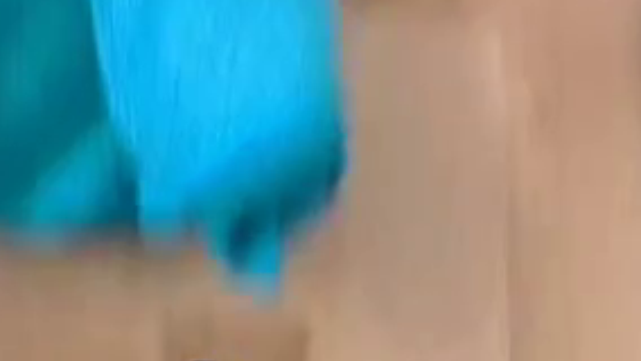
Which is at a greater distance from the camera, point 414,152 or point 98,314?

point 414,152

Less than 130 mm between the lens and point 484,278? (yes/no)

no

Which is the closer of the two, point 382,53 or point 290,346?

point 290,346

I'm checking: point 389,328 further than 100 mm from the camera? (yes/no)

yes

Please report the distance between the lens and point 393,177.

168 mm

